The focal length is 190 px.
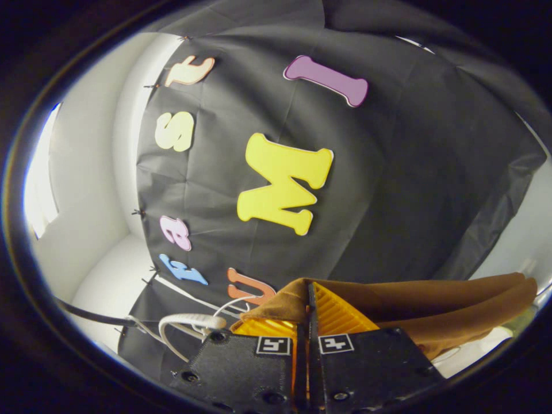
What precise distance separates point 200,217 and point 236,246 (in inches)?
8.58

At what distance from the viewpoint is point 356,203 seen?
0.62m

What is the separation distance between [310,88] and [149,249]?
4.687 ft

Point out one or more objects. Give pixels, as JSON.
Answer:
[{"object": "brown garment", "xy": [437, 305]}, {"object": "white hanger", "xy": [184, 325]}, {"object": "black rail", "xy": [92, 315]}]

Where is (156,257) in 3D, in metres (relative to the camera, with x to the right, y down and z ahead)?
(-0.889, 0.402, 1.092)

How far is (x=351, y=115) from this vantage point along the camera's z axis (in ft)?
1.67

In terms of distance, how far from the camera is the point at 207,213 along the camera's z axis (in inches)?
30.52

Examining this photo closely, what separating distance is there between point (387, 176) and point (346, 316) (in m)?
0.63

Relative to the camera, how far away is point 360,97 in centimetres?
47.1

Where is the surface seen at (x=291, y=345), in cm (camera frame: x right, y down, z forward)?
(0.4, 7.1, 6.1)

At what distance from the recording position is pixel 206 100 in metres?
0.61

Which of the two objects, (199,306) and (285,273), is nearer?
(285,273)

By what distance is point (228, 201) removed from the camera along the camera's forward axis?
0.73 m

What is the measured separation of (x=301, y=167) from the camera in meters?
0.61

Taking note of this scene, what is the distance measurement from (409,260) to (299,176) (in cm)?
68.8

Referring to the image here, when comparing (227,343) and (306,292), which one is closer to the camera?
(227,343)

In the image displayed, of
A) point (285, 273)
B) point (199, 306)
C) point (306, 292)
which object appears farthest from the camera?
point (199, 306)

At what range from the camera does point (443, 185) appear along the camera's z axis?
515 mm
